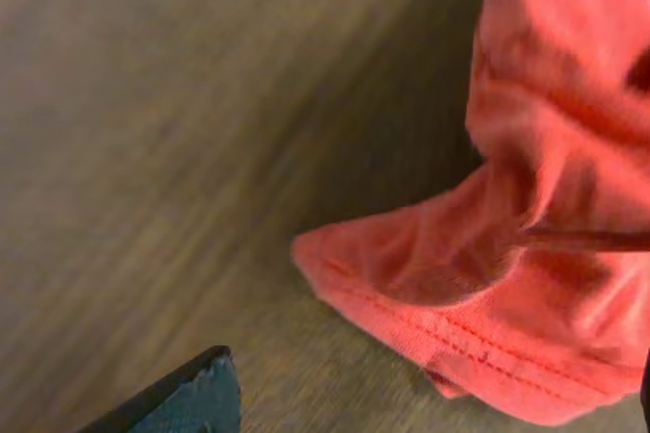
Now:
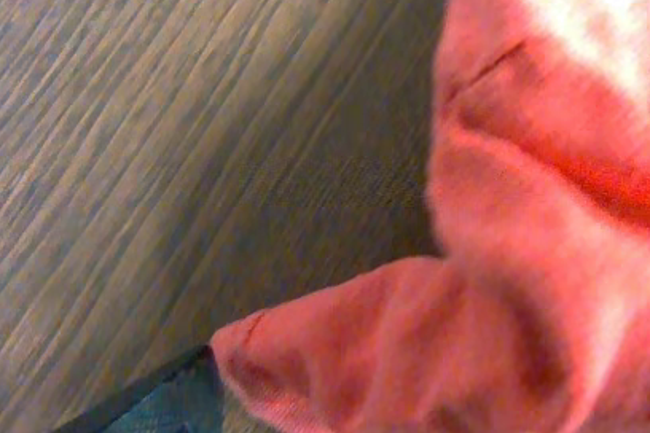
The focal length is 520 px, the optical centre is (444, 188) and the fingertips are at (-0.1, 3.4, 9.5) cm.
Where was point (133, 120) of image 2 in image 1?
[241, 80]
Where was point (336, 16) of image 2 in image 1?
[397, 10]
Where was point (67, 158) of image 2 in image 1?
[191, 105]
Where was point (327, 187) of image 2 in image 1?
[381, 139]
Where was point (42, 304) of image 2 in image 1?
[168, 210]
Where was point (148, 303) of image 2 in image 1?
[247, 214]
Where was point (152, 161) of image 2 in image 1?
[254, 112]
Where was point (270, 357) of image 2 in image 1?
[337, 253]
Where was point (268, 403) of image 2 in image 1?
[331, 288]
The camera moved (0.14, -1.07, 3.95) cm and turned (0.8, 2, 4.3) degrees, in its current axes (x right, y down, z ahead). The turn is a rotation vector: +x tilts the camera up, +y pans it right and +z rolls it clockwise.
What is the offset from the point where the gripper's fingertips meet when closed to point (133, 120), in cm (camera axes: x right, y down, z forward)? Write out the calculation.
Match in image 1: (241, 80)
Lens distortion: small
Corrected for the turn = (241, 80) rotated by (-0.8, -2, -4.3) degrees = (213, 102)
Disparity in x = 213 - 133 = 80 px
Pixels from centre = 213 - 444 = -231 px
Depth = (focal length * move right - pixels from centre * move ahead) / disparity = (520 * 0.14 - (-231) * 3.95) / 80 = (72.8 - (-912.45)) / 80 = 985.25 / 80 = 12.3 cm
Right of the camera = (x - centre x) * depth / focal length = (133 - 444) * 12.3 / 520 = -7.4 cm
Down from the camera = (y - centre y) * depth / focal length = (120 - 188) * 12.3 / 520 = -1.6 cm
From the fingertips = (right, down, depth) - fingertips = (-7.4, -1.6, 12.3) - (-0.1, 3.4, 9.5) = (-7.3, -5.0, 2.8) cm
Between the fingers? no
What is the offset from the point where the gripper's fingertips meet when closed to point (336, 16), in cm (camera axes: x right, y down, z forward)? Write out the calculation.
Match in image 1: (397, 10)
Lens distortion: small
Corrected for the turn = (397, 10) rotated by (-0.8, -2, -4.3) degrees = (366, 22)
Disparity in x = 366 - 336 = 30 px
Pixels from centre = 366 - 444 = -78 px
Depth = (focal length * move right - pixels from centre * move ahead) / disparity = (520 * 0.14 - (-78) * 3.95) / 30 = (72.8 - (-308.1)) / 30 = 380.9 / 30 = 12.7 cm
Right of the camera = (x - centre x) * depth / focal length = (336 - 444) * 12.7 / 520 = -2.6 cm
Down from the camera = (y - centre y) * depth / focal length = (16 - 188) * 12.7 / 520 = -4.2 cm
From the fingertips = (right, down, depth) - fingertips = (-2.6, -4.2, 12.7) - (-0.1, 3.4, 9.5) = (-2.5, -7.6, 3.2) cm
Between the fingers? no
